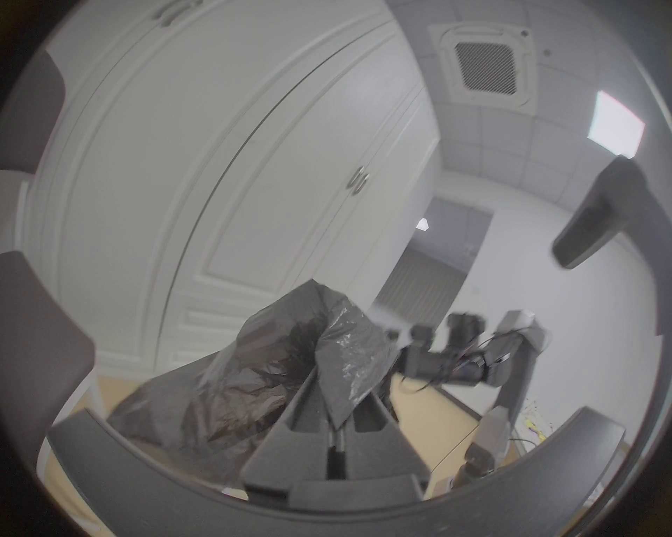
Input: Please identify which of the spot at pixel (x=363, y=165) and the spot at pixel (x=442, y=402) is nearest the camera. Use a full sentence.
Output: Of the spot at pixel (x=363, y=165) and the spot at pixel (x=442, y=402), the one in front from the camera's view is the spot at pixel (x=363, y=165).
Input: Which is farther from the spot the photo was taken from, the spot at pixel (x=458, y=173) or the spot at pixel (x=372, y=238)? Use a full sentence.
Output: Measured from the camera, the farther of the spot at pixel (x=458, y=173) and the spot at pixel (x=372, y=238) is the spot at pixel (x=458, y=173).
Input: Who's farther from the camera here, the spot at pixel (x=301, y=146) or the spot at pixel (x=401, y=199)? Use a full sentence.
Output: Between the spot at pixel (x=301, y=146) and the spot at pixel (x=401, y=199), the more distant from the lens is the spot at pixel (x=401, y=199).
Input: Are the camera and the spot at pixel (x=180, y=344) less than 90 cm apart? Return a boolean.
Output: True
Input: Based on this photo, what's the distance between the spot at pixel (x=401, y=199) and the spot at pixel (x=180, y=344)? Use a full sentence.
Output: From the spot at pixel (x=401, y=199) to the spot at pixel (x=180, y=344) it is 118.5 cm.
